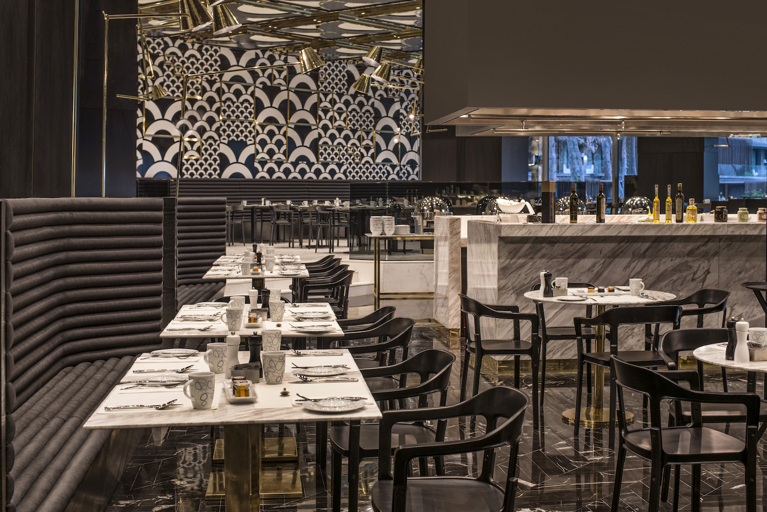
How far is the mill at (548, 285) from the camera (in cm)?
621.2
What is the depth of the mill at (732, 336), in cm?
391.3
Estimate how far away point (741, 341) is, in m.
3.73
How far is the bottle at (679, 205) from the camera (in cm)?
829.2
